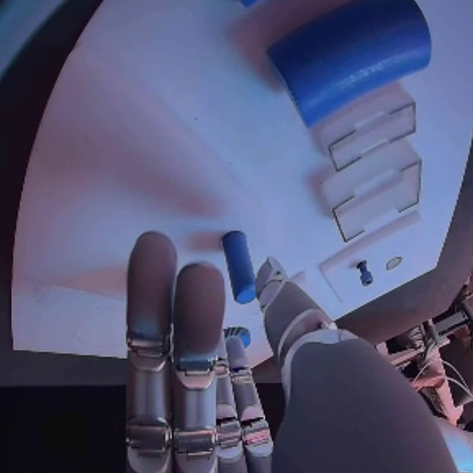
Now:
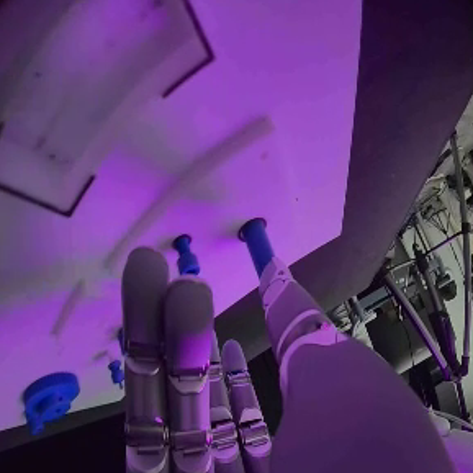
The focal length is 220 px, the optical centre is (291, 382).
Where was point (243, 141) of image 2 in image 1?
[404, 219]
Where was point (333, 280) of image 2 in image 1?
[422, 301]
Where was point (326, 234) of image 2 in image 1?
[426, 267]
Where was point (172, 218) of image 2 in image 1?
[362, 250]
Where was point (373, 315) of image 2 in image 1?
[447, 340]
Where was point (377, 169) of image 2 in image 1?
[462, 227]
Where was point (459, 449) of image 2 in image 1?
out of view
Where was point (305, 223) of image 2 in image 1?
[417, 260]
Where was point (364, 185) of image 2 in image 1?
[454, 237]
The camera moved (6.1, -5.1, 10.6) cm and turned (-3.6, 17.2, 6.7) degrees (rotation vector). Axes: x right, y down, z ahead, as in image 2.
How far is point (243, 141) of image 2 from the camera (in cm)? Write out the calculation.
In image 1: (404, 219)
Lens distortion: too large to triangulate
Depth by eye ≈ 8.0 cm
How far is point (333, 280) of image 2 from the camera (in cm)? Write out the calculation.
In image 1: (422, 301)
Lens distortion: too large to triangulate
Depth by eye ≈ 39.2 cm
